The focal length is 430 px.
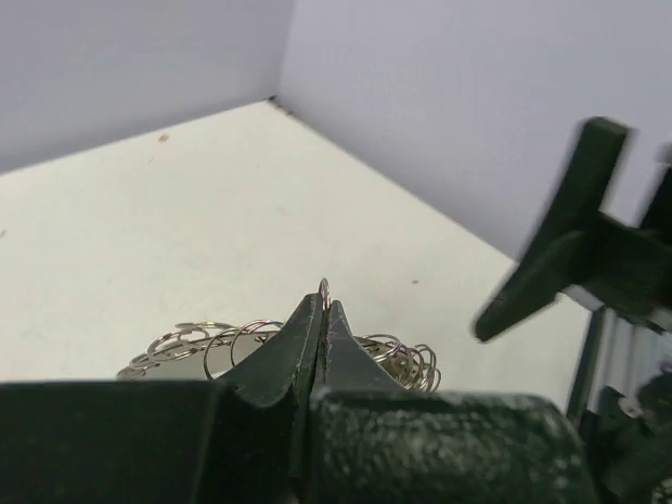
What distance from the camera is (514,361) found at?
1.777ft

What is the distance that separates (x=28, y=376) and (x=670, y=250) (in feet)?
1.517

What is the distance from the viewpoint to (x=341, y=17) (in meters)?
0.741

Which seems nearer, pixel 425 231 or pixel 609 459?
pixel 609 459

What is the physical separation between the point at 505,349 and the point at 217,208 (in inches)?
16.88

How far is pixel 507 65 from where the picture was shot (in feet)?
2.070

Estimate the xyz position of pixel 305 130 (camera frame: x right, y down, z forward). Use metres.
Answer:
(-0.058, -0.229, 0.811)

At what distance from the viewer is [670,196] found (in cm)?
17.8

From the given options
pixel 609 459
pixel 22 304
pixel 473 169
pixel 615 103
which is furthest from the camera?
pixel 473 169

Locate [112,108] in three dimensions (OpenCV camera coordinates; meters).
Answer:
(-0.313, -0.200, 0.594)

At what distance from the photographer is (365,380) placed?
78 mm

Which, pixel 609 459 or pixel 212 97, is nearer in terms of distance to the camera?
pixel 609 459

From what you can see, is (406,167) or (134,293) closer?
(134,293)

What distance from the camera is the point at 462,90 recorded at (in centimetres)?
68.3

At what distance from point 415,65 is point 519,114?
0.615 ft

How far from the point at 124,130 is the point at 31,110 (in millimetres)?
134

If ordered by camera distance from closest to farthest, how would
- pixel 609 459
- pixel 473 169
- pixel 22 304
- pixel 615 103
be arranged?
pixel 22 304 < pixel 609 459 < pixel 615 103 < pixel 473 169

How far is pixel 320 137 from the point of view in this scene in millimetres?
812

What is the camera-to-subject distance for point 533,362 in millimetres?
551

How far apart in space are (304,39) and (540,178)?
49.4 centimetres

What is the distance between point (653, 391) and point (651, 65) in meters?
0.407

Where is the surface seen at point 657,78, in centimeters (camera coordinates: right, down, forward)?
(41.1, -22.2, 54.2)

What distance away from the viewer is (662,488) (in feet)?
1.525
